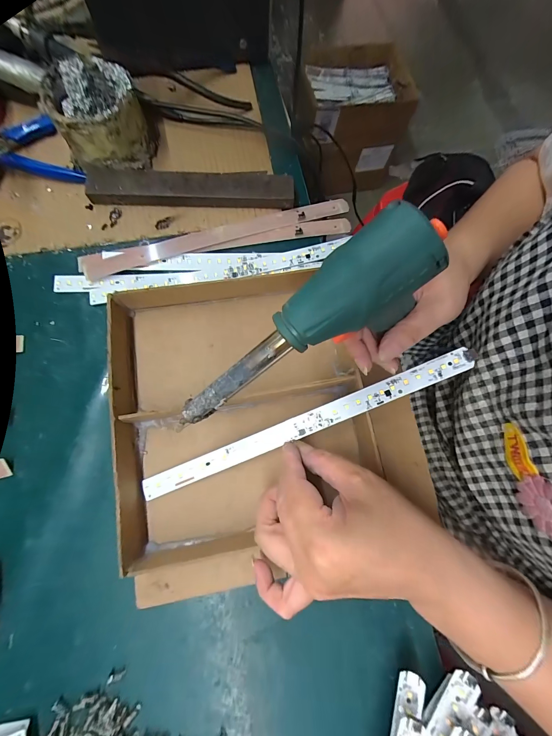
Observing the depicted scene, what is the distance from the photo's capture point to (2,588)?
0.742ft

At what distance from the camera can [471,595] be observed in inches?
6.54

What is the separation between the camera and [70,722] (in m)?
0.208

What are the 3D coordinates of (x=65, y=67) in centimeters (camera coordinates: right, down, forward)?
(-17.6, -25.0, 24.3)

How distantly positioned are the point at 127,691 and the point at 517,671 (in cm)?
26.2

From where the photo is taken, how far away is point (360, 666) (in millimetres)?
229

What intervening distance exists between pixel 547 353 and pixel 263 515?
0.213 m

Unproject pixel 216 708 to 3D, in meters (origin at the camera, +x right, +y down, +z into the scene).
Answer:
(-0.045, 0.254, 0.217)

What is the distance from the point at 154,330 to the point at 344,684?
13.07 inches

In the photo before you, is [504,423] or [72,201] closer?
[504,423]

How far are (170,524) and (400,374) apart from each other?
223 millimetres

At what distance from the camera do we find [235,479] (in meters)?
0.246

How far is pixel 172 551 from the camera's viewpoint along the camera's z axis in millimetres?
228

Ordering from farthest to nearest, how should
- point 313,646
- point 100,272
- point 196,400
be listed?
point 100,272, point 313,646, point 196,400

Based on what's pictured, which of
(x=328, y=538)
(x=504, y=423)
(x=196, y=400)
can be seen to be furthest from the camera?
(x=504, y=423)

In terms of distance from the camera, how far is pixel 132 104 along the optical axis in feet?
0.878

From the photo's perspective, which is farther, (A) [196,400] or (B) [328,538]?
(A) [196,400]

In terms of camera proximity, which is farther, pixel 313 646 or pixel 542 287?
pixel 313 646

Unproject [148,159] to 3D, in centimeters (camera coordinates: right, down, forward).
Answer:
(-13.7, -22.4, 31.3)

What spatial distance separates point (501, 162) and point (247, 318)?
1.572m

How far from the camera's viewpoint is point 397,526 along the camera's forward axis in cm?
17.0

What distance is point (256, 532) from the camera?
204mm
